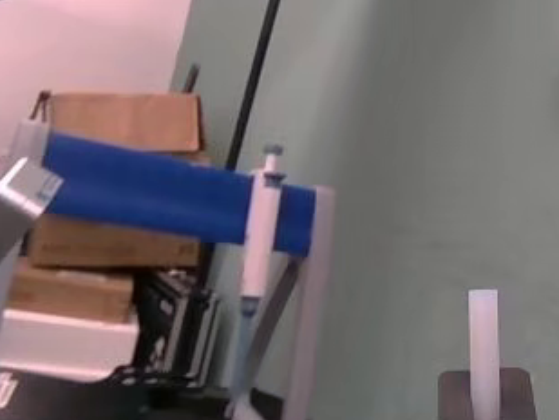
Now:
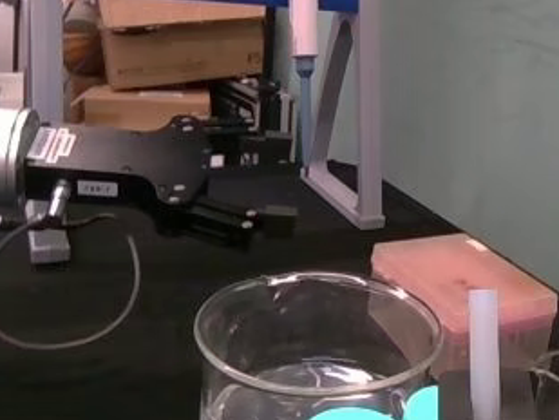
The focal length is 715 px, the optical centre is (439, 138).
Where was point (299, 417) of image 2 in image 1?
out of view
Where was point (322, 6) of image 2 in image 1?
[275, 248]
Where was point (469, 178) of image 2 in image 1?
[389, 414]
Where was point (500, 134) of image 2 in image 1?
[425, 374]
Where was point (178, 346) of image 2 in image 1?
out of view
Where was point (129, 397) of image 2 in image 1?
out of view
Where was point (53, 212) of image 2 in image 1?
out of view
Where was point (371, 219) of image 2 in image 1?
out of view
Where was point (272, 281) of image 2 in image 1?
out of view
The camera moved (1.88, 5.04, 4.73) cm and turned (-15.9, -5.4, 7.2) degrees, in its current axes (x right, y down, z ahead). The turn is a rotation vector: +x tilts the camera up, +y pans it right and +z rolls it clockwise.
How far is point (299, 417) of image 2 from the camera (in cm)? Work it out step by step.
Same point in image 1: out of view, so can't triangulate
Depth by eye ≈ 22.8 cm
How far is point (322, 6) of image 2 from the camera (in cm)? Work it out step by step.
Same point in image 1: (275, 248)
Lens distortion: small
With the camera's turn undone = (275, 248) rotated by (15.9, 5.4, -7.2) degrees = (348, 64)
Parallax in y = 64 - 6 = 58 px
Pixels from centre = 64 - 138 = -74 px
Depth = (focal length * move down - pixels from centre * move ahead) / parallax = (715 * 5.04 - (-74) * 4.73) / 58 = (3603.6 - (-350.02)) / 58 = 3953.62 / 58 = 68.2 cm
